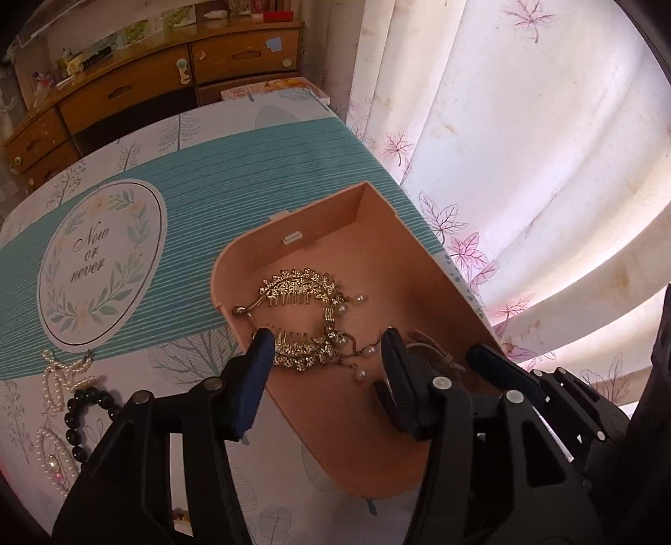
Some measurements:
Which of these two is further from the camera: the spot at (240, 294), the spot at (451, 400)?
The spot at (240, 294) lies farther out.
Which of these two is further from the camera: the spot at (528, 278), the spot at (436, 270)?
The spot at (528, 278) lies farther out.
Which of these two is further from the camera: the spot at (316, 146), the spot at (418, 146)?
The spot at (418, 146) lies farther out.
Compute the depth of the spot at (436, 156) in camera coordinates.
About 33.0 cm from the camera.
